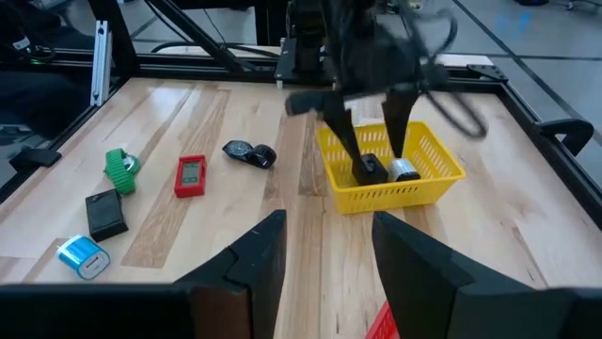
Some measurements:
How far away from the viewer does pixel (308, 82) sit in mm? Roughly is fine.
582mm

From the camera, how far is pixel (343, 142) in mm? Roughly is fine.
348mm

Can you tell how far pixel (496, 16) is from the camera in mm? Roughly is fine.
3677mm

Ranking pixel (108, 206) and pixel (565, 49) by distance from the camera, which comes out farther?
pixel (565, 49)

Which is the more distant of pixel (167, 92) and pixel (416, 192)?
pixel (167, 92)

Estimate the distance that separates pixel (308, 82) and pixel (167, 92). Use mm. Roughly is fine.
265mm

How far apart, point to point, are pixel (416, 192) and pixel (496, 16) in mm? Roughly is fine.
4435mm

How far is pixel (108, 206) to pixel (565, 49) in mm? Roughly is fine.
4043mm

